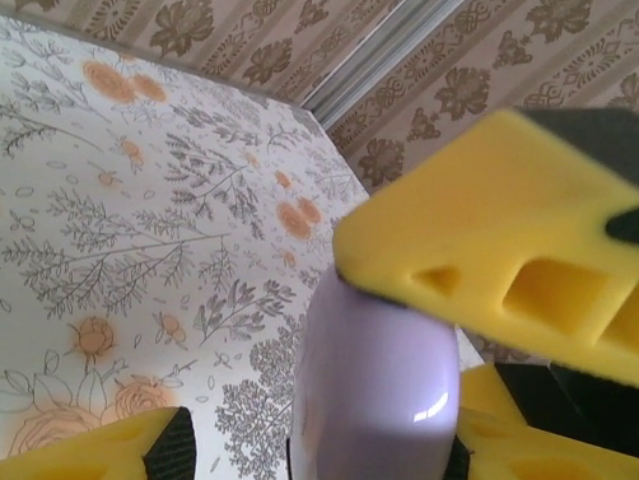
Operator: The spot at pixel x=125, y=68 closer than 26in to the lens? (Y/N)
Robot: Y
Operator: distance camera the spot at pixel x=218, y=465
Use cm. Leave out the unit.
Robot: 22.8
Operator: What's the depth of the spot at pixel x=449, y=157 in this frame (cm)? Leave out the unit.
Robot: 8.1
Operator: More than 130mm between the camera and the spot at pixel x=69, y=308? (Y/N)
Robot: Y
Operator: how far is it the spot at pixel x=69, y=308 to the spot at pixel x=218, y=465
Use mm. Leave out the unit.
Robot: 100
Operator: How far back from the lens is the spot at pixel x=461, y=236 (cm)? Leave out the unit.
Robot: 6.5
